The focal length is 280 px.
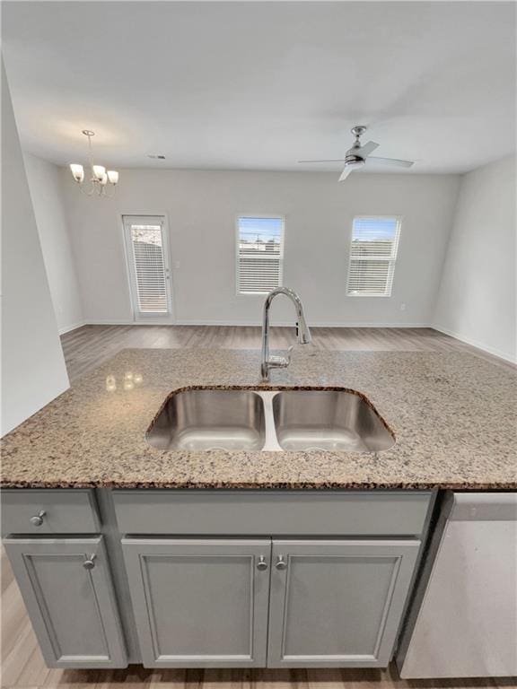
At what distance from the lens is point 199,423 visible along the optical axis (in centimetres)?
116

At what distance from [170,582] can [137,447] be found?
408 mm

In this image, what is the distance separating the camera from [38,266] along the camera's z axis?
6.57 feet

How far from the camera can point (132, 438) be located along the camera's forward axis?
77cm

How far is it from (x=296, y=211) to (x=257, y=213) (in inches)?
29.9

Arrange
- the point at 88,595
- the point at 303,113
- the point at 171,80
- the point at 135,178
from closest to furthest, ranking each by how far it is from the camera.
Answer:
the point at 88,595 < the point at 171,80 < the point at 303,113 < the point at 135,178

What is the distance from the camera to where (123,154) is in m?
4.30

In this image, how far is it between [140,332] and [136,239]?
6.04 ft

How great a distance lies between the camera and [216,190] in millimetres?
5207

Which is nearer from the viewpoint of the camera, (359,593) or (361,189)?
(359,593)

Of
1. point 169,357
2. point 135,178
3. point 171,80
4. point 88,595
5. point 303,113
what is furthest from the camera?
point 135,178

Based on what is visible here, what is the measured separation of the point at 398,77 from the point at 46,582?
3.74 m

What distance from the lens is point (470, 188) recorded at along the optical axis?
4988 millimetres

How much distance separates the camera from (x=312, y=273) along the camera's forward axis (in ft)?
18.5

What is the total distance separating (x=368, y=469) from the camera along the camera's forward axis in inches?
26.2

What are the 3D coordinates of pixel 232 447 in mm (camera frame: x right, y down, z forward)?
(-107, 416, 1120)

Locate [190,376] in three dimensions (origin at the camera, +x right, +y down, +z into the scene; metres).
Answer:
(-0.29, 0.14, 1.19)

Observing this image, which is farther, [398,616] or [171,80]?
[171,80]

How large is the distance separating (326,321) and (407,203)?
8.88ft

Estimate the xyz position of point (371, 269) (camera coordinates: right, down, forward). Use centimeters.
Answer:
(232, -154, 570)

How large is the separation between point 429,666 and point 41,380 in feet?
8.47

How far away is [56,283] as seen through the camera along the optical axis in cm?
496

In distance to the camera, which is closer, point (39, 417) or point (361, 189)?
point (39, 417)
